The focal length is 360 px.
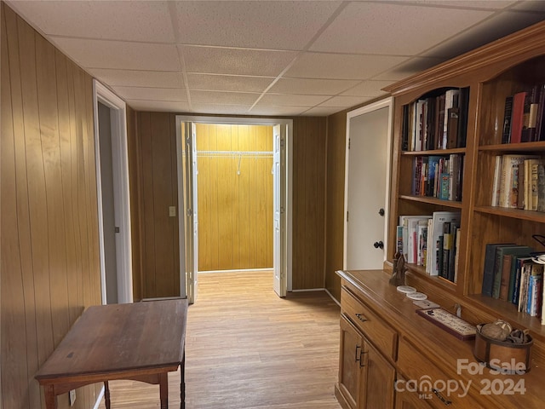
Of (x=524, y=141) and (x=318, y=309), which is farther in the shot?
(x=318, y=309)

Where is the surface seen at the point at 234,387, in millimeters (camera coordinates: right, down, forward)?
(-273, 1317, 2566)

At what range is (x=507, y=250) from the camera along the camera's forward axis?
5.08ft

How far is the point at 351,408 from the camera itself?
2.21m

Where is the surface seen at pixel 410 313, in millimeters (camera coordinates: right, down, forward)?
(664, 524, 1718)

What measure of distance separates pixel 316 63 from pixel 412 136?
73 cm

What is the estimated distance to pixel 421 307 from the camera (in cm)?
179

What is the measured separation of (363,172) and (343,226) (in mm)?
765

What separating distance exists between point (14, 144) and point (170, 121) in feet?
8.86

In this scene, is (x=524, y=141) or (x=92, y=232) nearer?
(x=524, y=141)

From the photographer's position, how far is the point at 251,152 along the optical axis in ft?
17.4

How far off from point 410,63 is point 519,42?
0.75 meters

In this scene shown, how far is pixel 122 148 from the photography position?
320 centimetres

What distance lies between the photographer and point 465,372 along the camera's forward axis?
127cm

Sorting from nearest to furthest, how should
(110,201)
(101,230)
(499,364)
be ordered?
(499,364)
(101,230)
(110,201)

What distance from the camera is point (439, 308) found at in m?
1.75

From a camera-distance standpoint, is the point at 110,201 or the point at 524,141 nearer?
the point at 524,141

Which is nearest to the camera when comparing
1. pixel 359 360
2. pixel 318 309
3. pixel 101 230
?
pixel 359 360

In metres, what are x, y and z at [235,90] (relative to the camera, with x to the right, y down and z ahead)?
(-0.29, -0.90, 2.80)

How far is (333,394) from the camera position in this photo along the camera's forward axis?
8.20 feet

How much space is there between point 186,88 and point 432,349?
2.34 meters

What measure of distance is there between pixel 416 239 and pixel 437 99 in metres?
0.81

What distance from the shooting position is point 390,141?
9.22ft
